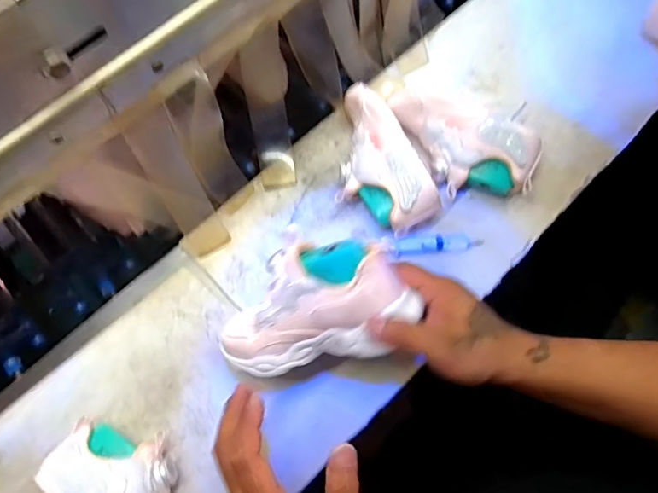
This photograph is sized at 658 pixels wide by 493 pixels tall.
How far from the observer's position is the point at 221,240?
57.3 centimetres

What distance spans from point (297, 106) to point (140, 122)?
323mm

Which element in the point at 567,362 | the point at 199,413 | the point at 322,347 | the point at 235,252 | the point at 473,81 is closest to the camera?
the point at 567,362

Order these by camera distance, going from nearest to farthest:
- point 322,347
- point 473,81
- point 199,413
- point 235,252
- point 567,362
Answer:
point 567,362 < point 322,347 < point 199,413 < point 235,252 < point 473,81

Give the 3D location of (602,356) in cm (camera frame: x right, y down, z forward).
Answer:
(21.3, 8.6, 38.2)

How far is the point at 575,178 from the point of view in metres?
0.584

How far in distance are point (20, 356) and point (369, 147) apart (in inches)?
19.23

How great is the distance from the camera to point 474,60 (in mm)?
658

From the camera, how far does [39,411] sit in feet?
1.691

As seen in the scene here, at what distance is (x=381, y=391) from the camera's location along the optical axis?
1.632ft

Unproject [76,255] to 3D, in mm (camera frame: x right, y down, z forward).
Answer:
(-335, 12, 642)

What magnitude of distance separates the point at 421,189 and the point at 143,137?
11.07 inches

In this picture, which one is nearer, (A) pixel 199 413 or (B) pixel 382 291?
(B) pixel 382 291

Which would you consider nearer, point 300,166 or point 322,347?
point 322,347

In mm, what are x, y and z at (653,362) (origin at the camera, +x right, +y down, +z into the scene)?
(247, 89, 374)

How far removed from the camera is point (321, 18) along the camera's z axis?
1.665 ft

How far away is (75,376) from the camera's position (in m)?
0.526

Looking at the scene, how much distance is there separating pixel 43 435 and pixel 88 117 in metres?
0.343

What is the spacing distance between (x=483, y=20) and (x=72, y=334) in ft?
2.233

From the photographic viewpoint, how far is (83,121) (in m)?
0.383

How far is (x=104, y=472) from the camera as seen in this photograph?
0.439 metres

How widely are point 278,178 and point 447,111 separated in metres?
0.215

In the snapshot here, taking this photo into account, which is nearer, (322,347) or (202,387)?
(322,347)
